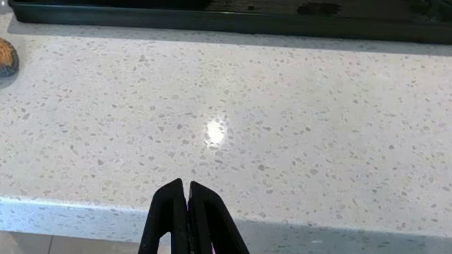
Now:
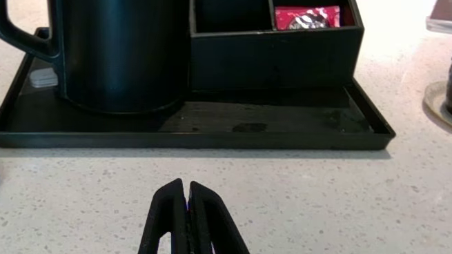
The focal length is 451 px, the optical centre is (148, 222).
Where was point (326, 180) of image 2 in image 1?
[405, 82]
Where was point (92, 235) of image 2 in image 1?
[123, 135]
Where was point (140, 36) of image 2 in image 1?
out of view
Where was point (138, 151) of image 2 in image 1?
[181, 33]
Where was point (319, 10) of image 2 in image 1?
out of view
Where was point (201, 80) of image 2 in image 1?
out of view
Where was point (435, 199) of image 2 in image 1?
out of view
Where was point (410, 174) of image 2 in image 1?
out of view
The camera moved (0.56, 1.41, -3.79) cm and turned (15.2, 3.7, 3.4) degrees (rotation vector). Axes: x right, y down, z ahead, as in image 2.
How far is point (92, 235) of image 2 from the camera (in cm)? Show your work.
Match in image 1: (123, 135)
Lens distortion: small
Without the rotation = (123, 135) rotated by (-15.2, -3.7, -3.4) degrees = (93, 258)
Disparity in y = 258 - 235 = 23 px
Pixels from centre = 258 - 222 = 36 px
Depth = (focal length * move down - pixels from centre * move ahead) / disparity = (451 * 1.41 - 36 * (-3.79)) / 23 = (635.91 - (-136.44)) / 23 = 772.35 / 23 = 33.6 cm
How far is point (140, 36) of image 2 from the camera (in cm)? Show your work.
Match in image 1: out of view, so can't triangulate
Depth by eye: about 39.4 cm
